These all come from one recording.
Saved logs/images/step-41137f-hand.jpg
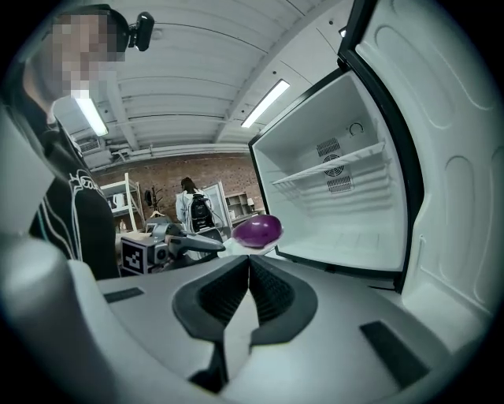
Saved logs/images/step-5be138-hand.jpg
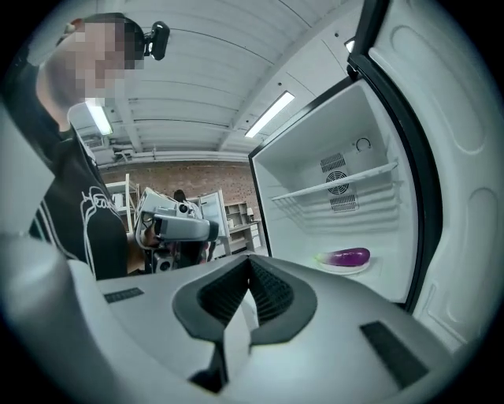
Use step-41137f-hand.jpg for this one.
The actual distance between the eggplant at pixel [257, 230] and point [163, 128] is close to two hundred ninety-nine centimetres.
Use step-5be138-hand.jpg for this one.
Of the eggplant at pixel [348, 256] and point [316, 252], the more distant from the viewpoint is point [316, 252].
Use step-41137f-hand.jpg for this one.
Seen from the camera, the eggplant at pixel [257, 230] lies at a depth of seventeen centimetres.
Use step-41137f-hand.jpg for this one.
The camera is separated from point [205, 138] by two hundred eighty-seven centimetres.
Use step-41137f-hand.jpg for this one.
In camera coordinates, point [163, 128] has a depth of one hundred ninety-six centimetres.
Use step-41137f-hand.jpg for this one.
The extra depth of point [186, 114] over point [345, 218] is one hundred forty-nine centimetres.
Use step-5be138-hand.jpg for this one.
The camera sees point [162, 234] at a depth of thirteen centimetres.
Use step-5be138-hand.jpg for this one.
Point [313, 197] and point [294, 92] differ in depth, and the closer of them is point [313, 197].
